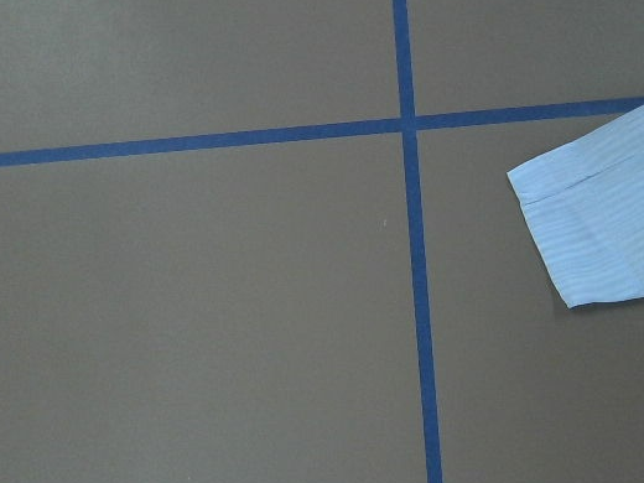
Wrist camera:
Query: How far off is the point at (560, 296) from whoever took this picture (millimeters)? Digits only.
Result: 373
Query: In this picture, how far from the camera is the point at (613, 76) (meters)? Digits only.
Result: 0.381
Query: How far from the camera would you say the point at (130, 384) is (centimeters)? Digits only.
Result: 40.2
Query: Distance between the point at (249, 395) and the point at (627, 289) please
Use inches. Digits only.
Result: 10.2
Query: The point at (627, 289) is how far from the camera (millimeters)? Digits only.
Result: 364
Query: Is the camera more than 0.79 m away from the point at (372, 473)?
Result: No
